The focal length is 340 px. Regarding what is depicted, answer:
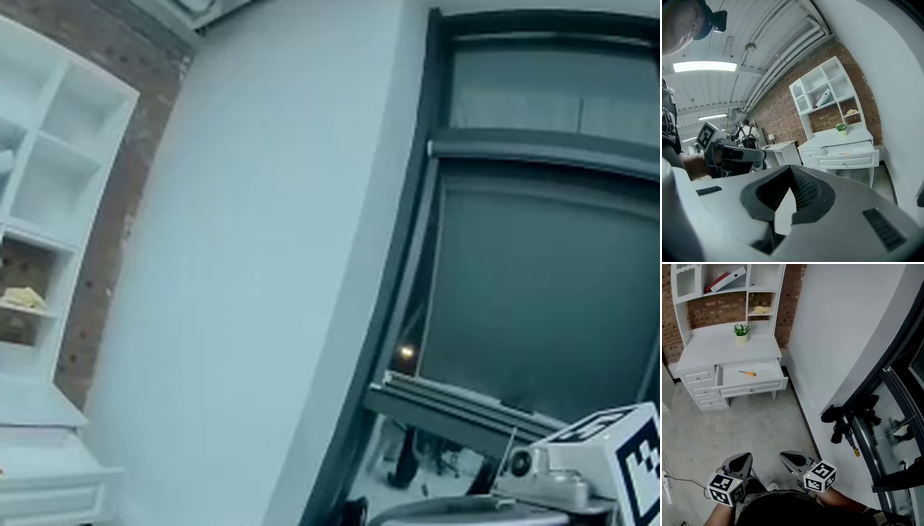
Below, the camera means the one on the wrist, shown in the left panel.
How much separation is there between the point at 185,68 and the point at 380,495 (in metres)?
2.223

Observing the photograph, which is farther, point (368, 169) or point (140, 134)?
point (140, 134)

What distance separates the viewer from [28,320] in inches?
41.11

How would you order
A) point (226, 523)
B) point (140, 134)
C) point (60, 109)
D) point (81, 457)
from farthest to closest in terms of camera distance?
point (140, 134) > point (60, 109) > point (226, 523) > point (81, 457)

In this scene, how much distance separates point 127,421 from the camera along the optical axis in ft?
3.527

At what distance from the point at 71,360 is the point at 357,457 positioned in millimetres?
1322

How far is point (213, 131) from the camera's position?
1.402m

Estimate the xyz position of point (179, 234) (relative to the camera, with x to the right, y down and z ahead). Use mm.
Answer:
(-580, -133, 1282)

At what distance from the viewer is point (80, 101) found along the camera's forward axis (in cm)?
118.4

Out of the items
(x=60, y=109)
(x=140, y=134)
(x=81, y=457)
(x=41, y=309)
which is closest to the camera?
(x=81, y=457)

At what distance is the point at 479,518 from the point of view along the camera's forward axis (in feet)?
0.469

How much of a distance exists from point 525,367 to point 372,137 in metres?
0.771

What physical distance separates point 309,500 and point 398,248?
838 millimetres

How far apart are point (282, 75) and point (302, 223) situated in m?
0.679

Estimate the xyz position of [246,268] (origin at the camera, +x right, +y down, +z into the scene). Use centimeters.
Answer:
(-25.2, 1.2, 104.7)

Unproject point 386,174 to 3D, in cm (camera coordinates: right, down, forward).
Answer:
(16.5, -25.8, 105.2)

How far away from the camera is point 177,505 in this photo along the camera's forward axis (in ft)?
2.752

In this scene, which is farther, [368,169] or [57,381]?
[57,381]

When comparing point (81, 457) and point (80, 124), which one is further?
point (80, 124)

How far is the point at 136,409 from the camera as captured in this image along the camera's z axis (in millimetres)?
1069

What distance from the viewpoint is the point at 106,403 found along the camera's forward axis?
1176 mm

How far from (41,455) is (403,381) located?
1.076 meters

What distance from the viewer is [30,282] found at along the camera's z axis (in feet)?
3.494
